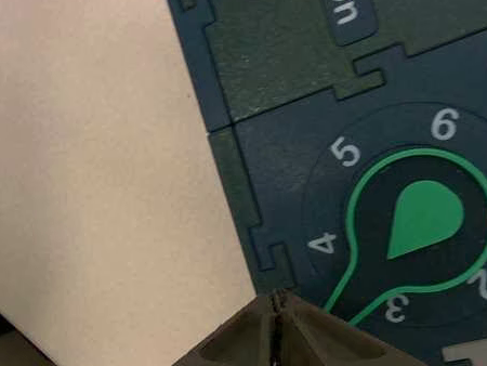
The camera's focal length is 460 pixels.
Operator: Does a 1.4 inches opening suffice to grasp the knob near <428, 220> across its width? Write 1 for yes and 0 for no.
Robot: 1
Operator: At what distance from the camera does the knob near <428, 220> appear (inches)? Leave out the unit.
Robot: 5.2
